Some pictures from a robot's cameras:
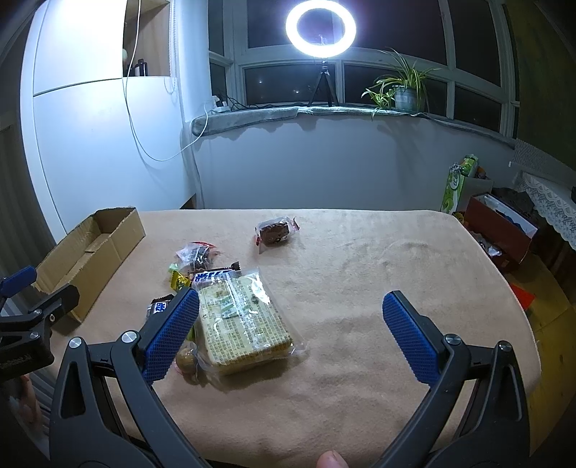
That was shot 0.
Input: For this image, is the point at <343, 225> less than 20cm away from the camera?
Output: no
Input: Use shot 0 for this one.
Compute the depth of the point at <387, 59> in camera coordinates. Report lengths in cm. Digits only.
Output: 107.6
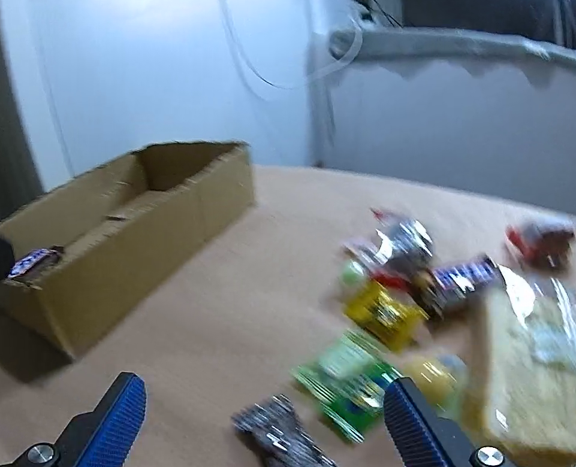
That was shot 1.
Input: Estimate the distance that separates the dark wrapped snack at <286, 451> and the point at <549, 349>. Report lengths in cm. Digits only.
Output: 13.3
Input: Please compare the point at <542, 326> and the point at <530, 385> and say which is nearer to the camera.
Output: point at <530, 385>
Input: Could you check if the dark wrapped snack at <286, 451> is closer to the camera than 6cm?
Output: no
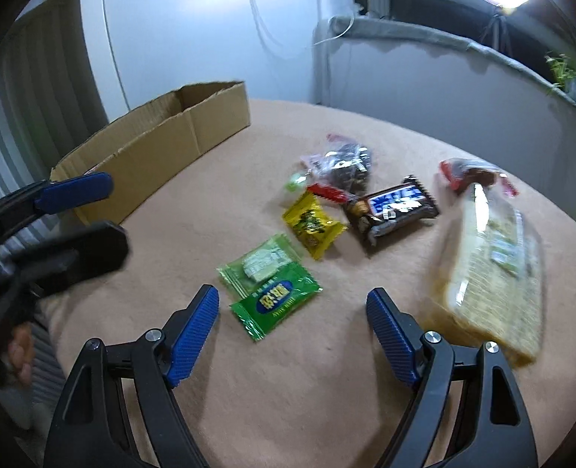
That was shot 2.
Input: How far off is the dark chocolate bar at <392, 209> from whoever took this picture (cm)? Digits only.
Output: 14.4
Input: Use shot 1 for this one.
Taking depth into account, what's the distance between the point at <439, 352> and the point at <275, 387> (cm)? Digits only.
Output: 9.4
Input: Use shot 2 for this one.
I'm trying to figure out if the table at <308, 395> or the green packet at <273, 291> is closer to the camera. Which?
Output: table
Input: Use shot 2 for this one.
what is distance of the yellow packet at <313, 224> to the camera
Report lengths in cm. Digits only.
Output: 14.9
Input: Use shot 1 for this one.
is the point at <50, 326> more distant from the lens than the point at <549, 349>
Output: yes
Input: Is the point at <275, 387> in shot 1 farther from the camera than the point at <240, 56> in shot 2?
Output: no
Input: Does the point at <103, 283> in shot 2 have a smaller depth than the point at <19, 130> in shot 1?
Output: yes
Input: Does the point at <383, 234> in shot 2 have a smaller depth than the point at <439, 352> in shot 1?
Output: yes
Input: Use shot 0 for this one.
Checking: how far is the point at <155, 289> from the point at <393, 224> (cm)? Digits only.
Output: 42.1
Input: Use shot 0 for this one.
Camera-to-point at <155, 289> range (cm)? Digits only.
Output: 27.5
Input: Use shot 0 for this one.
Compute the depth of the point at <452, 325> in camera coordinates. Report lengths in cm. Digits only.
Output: 19.5
